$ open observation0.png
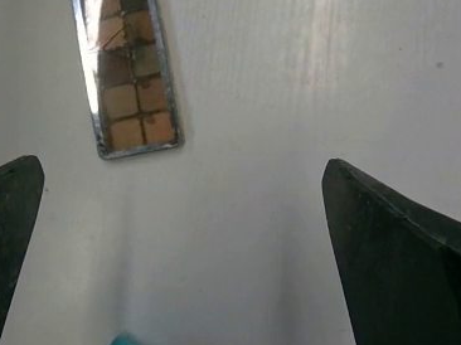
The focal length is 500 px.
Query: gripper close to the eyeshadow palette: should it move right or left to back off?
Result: right
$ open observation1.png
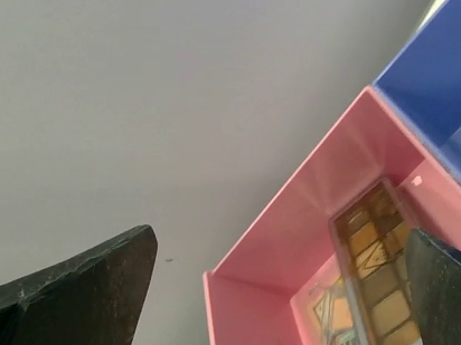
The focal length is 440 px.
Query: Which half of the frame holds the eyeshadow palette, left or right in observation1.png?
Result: right
